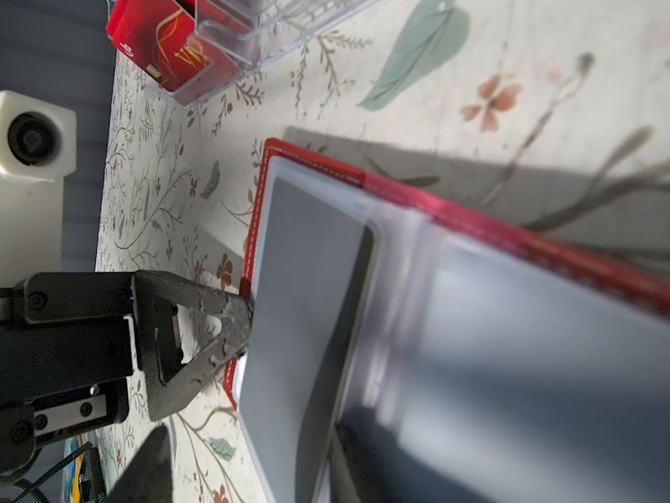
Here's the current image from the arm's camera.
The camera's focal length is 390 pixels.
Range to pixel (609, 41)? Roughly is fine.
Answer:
approximately 0.07 meters
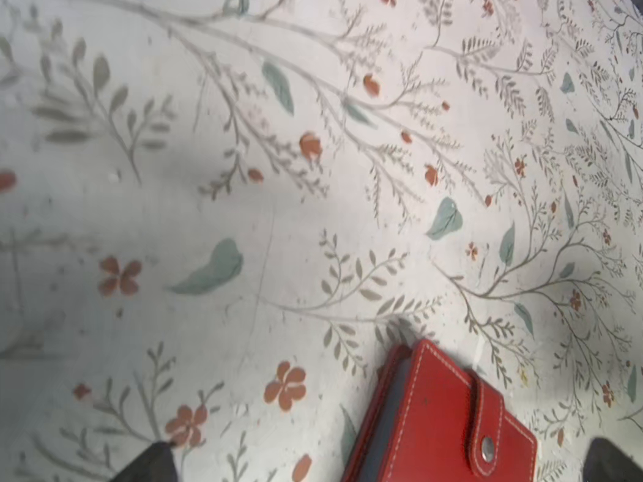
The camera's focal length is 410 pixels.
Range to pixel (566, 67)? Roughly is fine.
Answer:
approximately 0.35 meters
